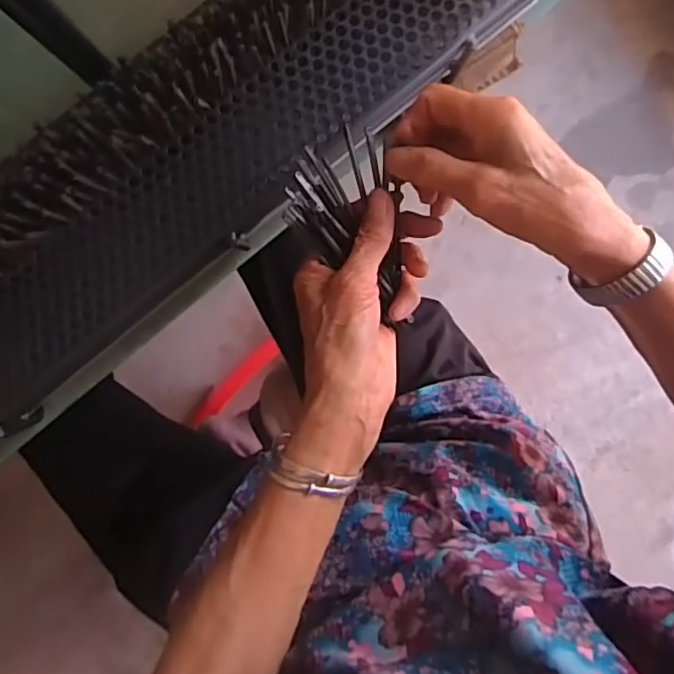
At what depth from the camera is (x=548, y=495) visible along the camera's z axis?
47.5 cm

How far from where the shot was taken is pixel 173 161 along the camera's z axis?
41.5 cm

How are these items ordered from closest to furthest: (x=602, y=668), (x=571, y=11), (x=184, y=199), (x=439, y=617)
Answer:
(x=602, y=668)
(x=439, y=617)
(x=184, y=199)
(x=571, y=11)

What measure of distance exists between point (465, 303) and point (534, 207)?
0.848 metres

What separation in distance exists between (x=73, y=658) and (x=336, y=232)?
1.186 m

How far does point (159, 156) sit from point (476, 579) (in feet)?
1.098

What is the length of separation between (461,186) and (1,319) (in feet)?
1.060

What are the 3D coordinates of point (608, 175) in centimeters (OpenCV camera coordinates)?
(52.2, -31.6, 113.4)

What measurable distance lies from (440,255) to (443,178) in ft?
2.707

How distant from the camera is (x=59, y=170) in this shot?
374 millimetres

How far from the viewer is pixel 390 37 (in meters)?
0.404

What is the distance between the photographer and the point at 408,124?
0.348m

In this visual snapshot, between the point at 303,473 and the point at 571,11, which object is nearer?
the point at 303,473

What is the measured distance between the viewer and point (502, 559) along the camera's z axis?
0.376 meters

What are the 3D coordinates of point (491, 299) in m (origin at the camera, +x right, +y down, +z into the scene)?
(0.289, -0.080, 1.141)

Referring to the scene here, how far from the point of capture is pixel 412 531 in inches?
17.21

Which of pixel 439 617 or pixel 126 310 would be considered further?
pixel 126 310

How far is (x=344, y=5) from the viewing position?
0.399m

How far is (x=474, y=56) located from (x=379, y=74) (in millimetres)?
117

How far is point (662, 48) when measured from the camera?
1.103 m

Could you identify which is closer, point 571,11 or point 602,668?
point 602,668

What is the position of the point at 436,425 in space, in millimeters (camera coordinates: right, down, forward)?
(82, 69, 520)

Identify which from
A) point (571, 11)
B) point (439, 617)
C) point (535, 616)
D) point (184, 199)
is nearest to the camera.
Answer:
point (535, 616)
